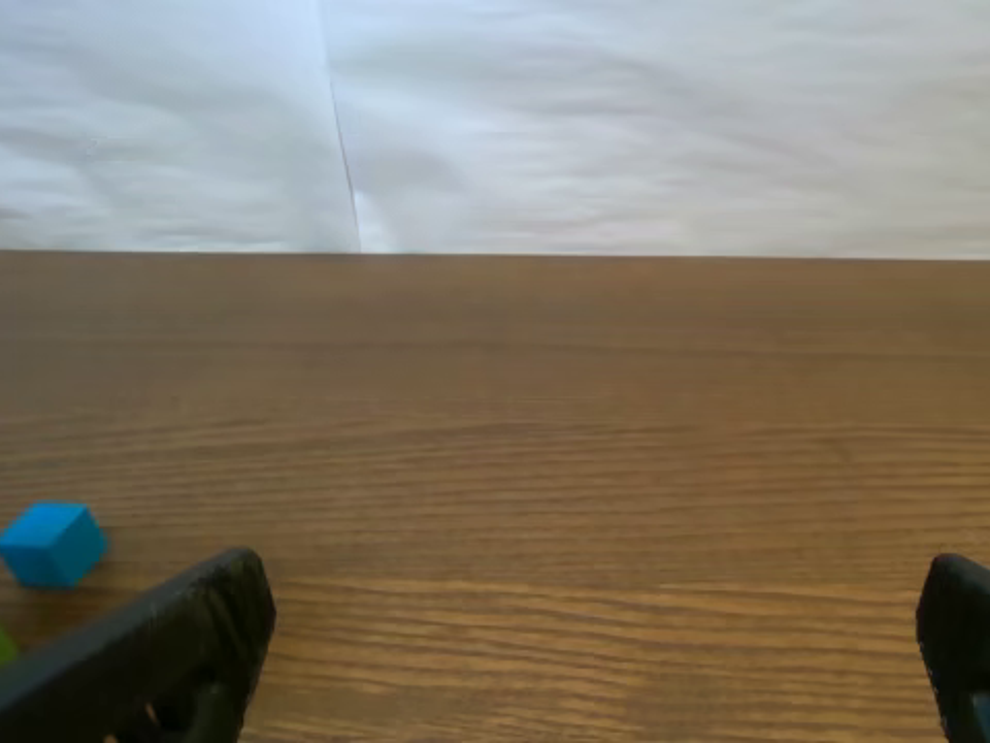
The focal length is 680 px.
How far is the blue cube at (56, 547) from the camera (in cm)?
30.8
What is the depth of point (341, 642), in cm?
28.8
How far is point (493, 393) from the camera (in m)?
0.446
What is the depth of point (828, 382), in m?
0.459
